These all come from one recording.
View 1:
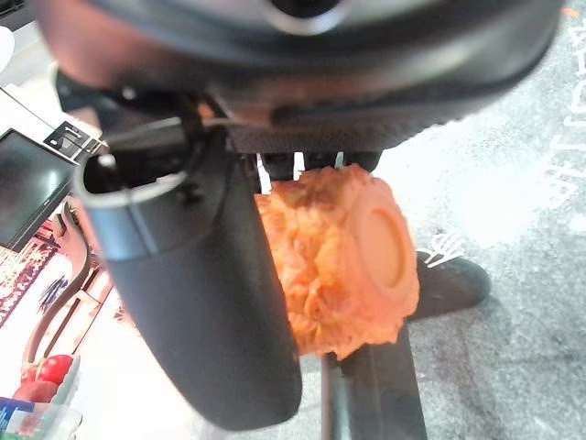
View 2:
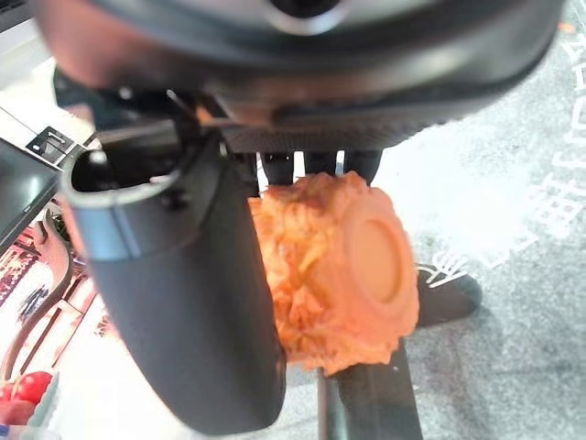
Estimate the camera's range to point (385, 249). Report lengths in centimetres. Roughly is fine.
10 centimeters.
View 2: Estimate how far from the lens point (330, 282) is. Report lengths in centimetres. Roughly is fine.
9 centimeters.
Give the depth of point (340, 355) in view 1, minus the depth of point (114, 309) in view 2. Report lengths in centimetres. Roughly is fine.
5 centimeters.
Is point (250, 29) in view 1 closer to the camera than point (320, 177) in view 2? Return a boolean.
True
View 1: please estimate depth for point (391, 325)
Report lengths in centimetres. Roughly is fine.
10 centimeters.
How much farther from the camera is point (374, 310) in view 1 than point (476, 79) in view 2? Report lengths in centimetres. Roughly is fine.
5 centimeters.
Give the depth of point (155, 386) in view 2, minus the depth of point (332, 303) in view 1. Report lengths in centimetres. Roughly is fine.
-3 centimeters.
